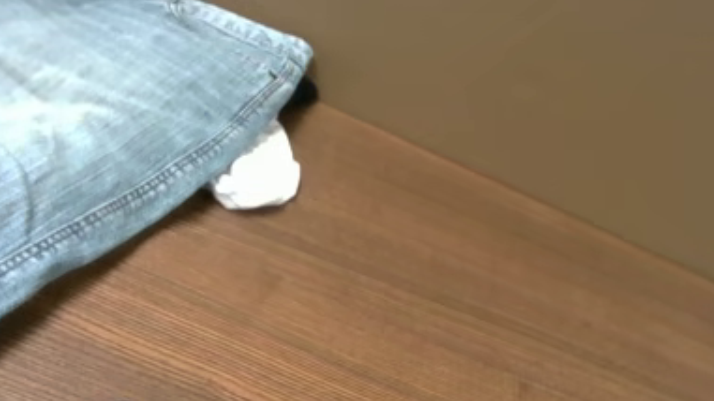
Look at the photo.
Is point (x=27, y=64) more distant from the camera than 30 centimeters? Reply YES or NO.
YES
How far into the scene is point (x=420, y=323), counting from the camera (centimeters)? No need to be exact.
Roughly 39 centimeters from the viewpoint.
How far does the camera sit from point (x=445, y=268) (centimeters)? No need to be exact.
The depth is 45 centimeters.
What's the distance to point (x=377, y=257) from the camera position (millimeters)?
It's 436 millimeters away.
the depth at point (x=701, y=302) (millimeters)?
Estimated at 559 millimeters.
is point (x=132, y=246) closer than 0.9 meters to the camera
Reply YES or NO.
YES
